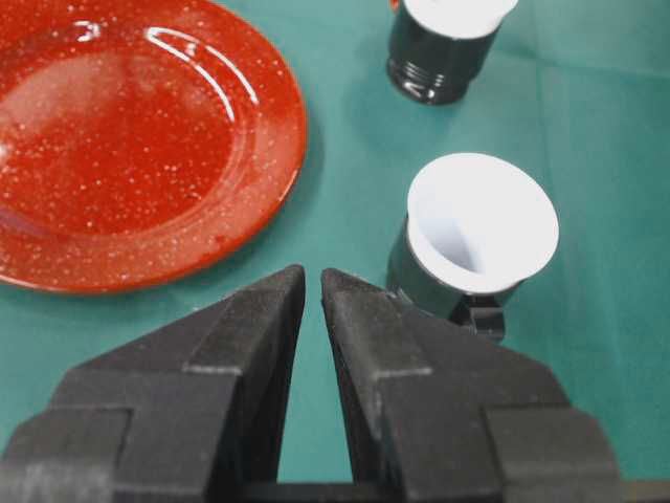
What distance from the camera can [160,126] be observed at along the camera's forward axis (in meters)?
0.453

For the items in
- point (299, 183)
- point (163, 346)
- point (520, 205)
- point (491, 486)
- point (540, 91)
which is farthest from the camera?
point (540, 91)

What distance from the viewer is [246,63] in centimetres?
47.6

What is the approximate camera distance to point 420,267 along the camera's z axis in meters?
0.353

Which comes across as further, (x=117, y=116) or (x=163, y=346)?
(x=117, y=116)

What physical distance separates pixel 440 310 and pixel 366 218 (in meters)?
0.096

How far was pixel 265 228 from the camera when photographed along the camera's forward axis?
42.5 centimetres

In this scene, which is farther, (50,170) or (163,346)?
(50,170)

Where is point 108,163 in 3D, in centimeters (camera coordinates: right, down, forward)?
(-14.1, -6.1, 43.0)

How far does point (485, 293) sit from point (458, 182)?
67mm

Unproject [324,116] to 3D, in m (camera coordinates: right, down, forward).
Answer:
(-0.006, -0.102, 0.481)

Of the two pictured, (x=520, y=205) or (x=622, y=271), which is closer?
(x=520, y=205)

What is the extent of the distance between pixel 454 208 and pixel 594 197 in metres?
0.148

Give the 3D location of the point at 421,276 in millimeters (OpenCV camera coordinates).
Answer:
(47, 8, 358)

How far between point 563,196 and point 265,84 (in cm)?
22.2

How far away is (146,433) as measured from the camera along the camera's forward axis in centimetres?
7.4

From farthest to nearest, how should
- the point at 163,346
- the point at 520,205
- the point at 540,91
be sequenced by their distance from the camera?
the point at 540,91 > the point at 520,205 > the point at 163,346

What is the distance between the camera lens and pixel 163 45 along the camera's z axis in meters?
0.486

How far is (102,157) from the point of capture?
432mm

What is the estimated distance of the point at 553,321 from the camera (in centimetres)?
42.2

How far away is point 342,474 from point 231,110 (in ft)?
0.829

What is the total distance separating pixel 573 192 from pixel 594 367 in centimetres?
13.3

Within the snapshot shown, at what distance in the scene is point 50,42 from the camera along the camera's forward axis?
47.1 centimetres
